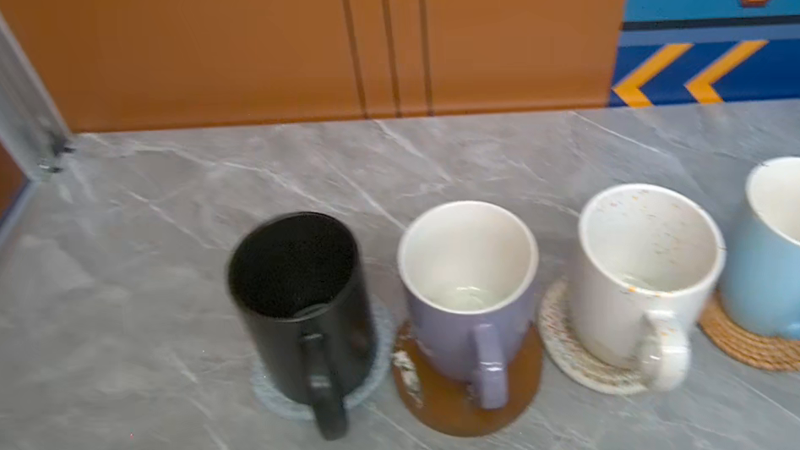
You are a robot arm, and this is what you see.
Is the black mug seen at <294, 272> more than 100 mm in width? No.
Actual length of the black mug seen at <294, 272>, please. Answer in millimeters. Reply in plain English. Measured end to end, the black mug seen at <294, 272> is approximately 119 mm.
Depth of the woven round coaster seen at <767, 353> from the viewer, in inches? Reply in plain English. Measured from the camera, the woven round coaster seen at <767, 353> is 16.6 in away.
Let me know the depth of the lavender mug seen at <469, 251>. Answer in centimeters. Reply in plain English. Looking through the camera, the lavender mug seen at <469, 251> is about 41.0 cm away.
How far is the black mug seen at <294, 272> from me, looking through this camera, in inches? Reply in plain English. From the viewpoint of this photo, the black mug seen at <294, 272> is 15.8 in away.
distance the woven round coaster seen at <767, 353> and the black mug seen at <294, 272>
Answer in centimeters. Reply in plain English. Measured in 3D, the distance from the woven round coaster seen at <767, 353> to the black mug seen at <294, 272> is 34.9 cm.
